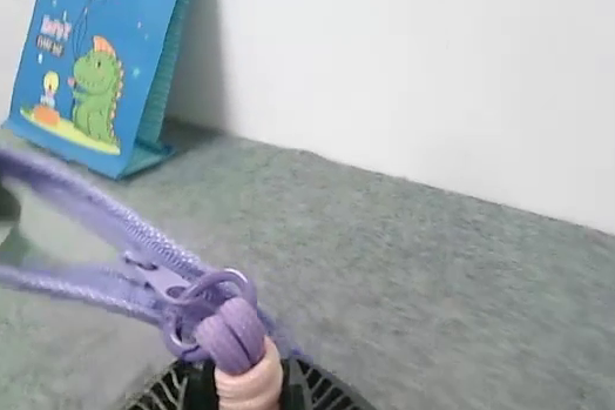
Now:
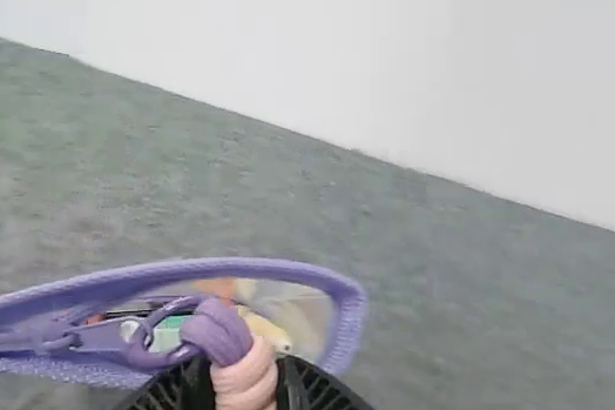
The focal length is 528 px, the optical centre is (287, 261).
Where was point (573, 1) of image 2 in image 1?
out of view
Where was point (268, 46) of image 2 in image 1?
[527, 128]
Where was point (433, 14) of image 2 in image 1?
out of view
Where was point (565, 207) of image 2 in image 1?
out of view
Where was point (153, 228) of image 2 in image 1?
[393, 338]
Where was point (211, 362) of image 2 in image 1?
moved
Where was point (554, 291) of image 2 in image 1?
out of view
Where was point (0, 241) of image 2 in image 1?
hidden
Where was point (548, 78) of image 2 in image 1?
out of view
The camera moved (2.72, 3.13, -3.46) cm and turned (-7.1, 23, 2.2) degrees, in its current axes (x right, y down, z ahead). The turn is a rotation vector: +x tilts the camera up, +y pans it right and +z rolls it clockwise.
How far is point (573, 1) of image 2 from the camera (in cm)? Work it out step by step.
In image 1: out of view, so can't triangulate
Depth ≈ 41.8 cm
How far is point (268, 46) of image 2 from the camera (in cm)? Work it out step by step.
In image 1: (527, 128)
Lens distortion: small
With the camera's turn undone = (527, 128) rotated by (7.1, -23, -2.2) degrees = (298, 66)
Parallax in x = 298 − 268 = 30 px
Pixels from centre = 298 − 287 = 11 px
Depth = (focal length × move right − pixels from centre × move ahead) ÷ parallax = (528 × 2.72 − 11 × (-3.46)) ÷ 30 = (1436.16 − (-38.06)) ÷ 30 = 1474.22 ÷ 30 = 49.1 cm
